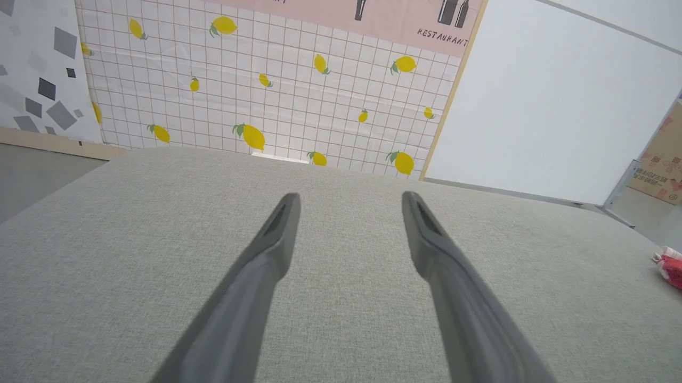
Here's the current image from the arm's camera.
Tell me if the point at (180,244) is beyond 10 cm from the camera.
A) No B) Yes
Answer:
B)
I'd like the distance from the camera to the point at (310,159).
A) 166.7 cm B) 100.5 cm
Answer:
B)
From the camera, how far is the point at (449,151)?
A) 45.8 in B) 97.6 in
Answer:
A)
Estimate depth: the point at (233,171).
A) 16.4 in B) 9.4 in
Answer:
A)
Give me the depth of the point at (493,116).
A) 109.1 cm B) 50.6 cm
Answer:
A)
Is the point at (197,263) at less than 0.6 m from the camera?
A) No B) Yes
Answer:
B)
